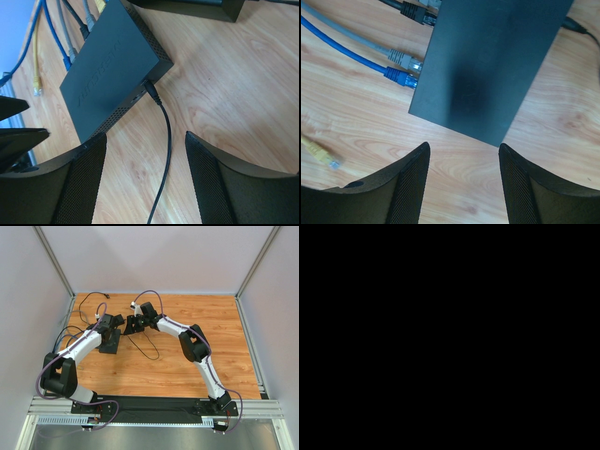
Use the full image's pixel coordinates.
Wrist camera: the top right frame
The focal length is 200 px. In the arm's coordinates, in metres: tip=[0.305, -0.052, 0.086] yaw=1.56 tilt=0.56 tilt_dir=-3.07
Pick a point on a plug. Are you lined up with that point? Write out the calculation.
Plug: pixel (571, 23)
Going straight down, the gripper lands at: (467, 128)
Gap right in the image ≈ 0.089 m
Gap up in the image ≈ 0.095 m
Image right, in the arm's axes = (cos(yaw), sin(yaw)) = (cos(1.56), sin(1.56)) = (0.011, 1.000)
Image up, in the arm's axes = (-sin(yaw), cos(yaw)) = (-1.000, 0.011)
Move = gap right · image right + gap up · image up = 0.089 · (0.011, 1.000) + 0.095 · (-1.000, 0.011) = (-0.094, 0.090) m
New position = tip + move = (0.305, -0.052) + (-0.094, 0.090) = (0.211, 0.038) m
Distance to move = √((-0.094)² + 0.090²) = 0.130 m
Lined up (within 0.02 m)? 0.130 ≥ 0.02, so no
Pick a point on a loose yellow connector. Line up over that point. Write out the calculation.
Loose yellow connector: pixel (321, 155)
Going straight down, the gripper lands at: (467, 128)
Gap right in the image ≈ -0.176 m
Gap up in the image ≈ -0.046 m
Image right, in the arm's axes = (cos(yaw), sin(yaw)) = (cos(1.56), sin(1.56)) = (0.011, 1.000)
Image up, in the arm's axes = (-sin(yaw), cos(yaw)) = (-1.000, 0.011)
Move = gap right · image right + gap up · image up = -0.176 · (0.011, 1.000) + (-0.046) · (-1.000, 0.011) = (0.044, -0.177) m
New position = tip + move = (0.305, -0.052) + (0.044, -0.177) = (0.349, -0.229) m
Distance to move = √(0.044² + (-0.177)²) = 0.182 m
Lined up already (within 0.02 m)? 0.182 ≥ 0.02, so no
